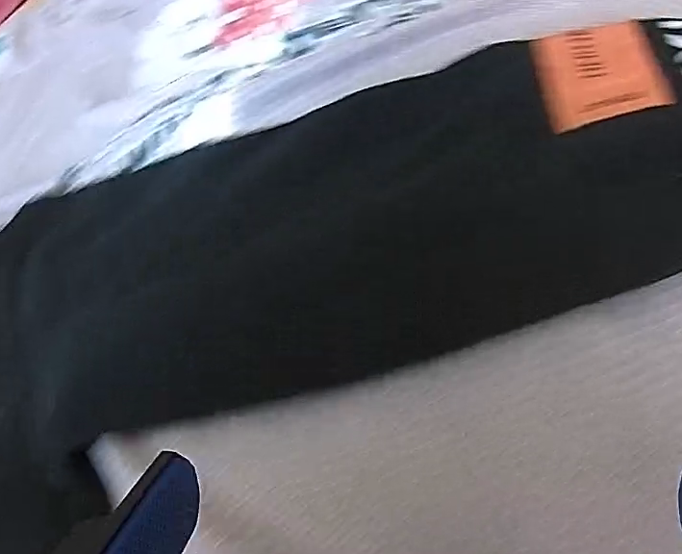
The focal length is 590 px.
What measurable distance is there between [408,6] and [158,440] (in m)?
0.23

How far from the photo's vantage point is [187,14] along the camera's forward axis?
1.281ft

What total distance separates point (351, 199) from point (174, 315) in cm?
7.7

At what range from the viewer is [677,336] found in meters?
0.14

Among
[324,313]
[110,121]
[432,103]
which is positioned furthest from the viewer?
[110,121]

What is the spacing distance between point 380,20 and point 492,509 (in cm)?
23.7

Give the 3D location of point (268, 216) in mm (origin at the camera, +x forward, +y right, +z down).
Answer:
(223, -28, -23)

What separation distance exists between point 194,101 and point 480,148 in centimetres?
16.8

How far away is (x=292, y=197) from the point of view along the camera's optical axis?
0.22 metres

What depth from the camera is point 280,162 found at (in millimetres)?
241

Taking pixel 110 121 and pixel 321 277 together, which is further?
pixel 110 121

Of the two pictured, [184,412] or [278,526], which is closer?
[278,526]

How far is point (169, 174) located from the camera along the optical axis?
0.894ft

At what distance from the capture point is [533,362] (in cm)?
15.8

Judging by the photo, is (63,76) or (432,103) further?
(63,76)

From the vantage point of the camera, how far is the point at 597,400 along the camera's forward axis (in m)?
0.14

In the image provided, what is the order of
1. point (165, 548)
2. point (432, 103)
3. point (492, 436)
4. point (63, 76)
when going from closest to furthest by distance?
1. point (165, 548)
2. point (492, 436)
3. point (432, 103)
4. point (63, 76)

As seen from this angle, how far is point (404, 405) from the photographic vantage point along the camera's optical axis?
0.17 metres

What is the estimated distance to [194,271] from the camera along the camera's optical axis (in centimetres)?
22.2

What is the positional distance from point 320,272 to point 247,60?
6.62 inches

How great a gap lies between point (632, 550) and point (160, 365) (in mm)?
160

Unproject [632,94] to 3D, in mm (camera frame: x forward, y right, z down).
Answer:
(184, 101, -66)

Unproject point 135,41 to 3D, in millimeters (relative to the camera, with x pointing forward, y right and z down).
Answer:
(409, -163, -178)
